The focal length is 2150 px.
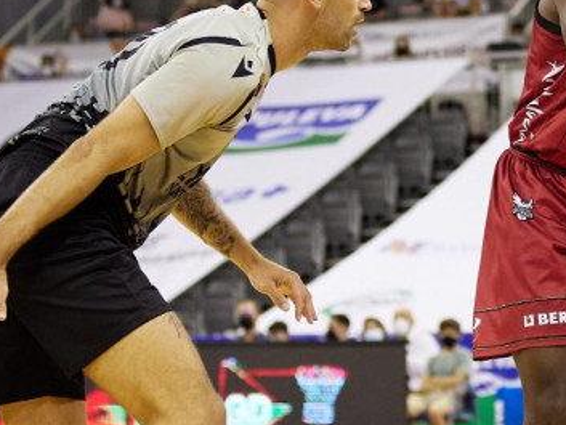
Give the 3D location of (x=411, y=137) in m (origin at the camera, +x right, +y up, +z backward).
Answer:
(1.46, 0.86, -24.52)

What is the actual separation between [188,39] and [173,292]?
17.0m

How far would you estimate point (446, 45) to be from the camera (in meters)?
24.8

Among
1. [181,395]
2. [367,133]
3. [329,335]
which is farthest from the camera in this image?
[367,133]

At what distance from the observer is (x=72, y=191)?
4.39 m

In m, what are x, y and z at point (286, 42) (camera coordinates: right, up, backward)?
(0.01, 0.37, -4.70)

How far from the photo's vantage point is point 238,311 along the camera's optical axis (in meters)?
20.2

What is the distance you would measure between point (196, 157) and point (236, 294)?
18.7 meters

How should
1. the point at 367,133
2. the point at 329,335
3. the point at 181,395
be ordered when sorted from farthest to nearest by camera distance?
the point at 367,133
the point at 329,335
the point at 181,395

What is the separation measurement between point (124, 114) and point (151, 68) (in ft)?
0.76

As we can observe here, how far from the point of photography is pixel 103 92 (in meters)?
4.69

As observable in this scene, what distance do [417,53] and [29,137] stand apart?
20305 mm

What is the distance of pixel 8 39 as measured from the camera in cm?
2984

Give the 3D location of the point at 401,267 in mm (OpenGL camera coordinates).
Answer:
(1183, -544, -21481)

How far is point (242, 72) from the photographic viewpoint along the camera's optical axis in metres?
4.50

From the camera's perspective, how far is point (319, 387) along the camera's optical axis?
17809mm

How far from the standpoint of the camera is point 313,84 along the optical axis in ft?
78.1

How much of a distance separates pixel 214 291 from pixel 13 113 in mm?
3486

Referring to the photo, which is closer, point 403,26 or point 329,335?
point 329,335

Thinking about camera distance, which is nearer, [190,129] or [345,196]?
[190,129]

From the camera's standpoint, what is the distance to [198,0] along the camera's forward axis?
27895 mm

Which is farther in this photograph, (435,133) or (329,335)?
(435,133)

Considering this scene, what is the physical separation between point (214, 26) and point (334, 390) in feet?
43.9
